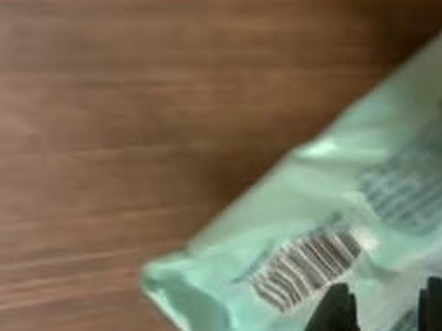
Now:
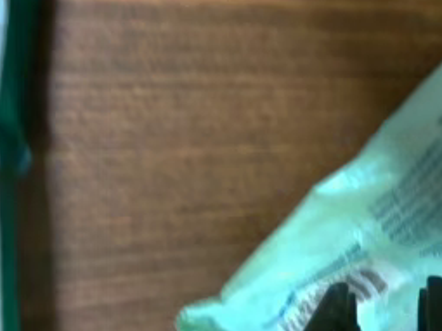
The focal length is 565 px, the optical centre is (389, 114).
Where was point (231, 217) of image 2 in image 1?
[153, 217]
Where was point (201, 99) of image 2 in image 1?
[110, 98]
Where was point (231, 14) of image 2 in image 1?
[136, 5]
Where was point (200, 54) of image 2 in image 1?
[104, 50]
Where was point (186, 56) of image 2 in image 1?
[88, 52]
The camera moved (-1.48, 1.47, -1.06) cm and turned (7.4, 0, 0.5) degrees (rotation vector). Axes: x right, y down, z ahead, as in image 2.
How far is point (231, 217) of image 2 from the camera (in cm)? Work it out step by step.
Match in image 1: (153, 217)
Lens distortion: small
Corrected for the turn = (153, 217) rotated by (-7.4, 0, -0.5) degrees = (146, 297)
Parallax in x = 146 - 231 = -85 px
Pixels from centre = 146 - 389 = -243 px
Depth = (focal length * move right - pixels from centre * move ahead) / parallax = (565 * (-1.48) - (-243) * (-1.06)) / (-85) = (-836.2 - 257.58) / (-85) = -1093.78 / (-85) = 12.9 cm
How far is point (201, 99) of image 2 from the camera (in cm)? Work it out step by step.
Match in image 1: (110, 98)
Lens distortion: small
Corrected for the turn = (110, 98) rotated by (-7.4, 0, -0.5) degrees = (109, 174)
Parallax in x = 109 - 201 = -92 px
Pixels from centre = 109 - 389 = -280 px
Depth = (focal length * move right - pixels from centre * move ahead) / parallax = (565 * (-1.48) - (-280) * (-1.06)) / (-92) = (-836.2 - 296.8) / (-92) = -1133 / (-92) = 12.3 cm
